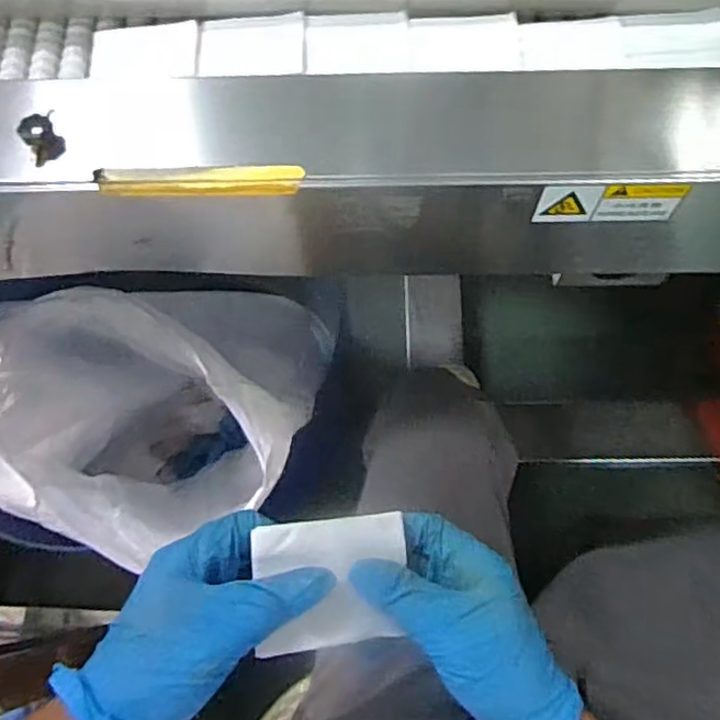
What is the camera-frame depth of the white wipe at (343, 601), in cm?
38.8
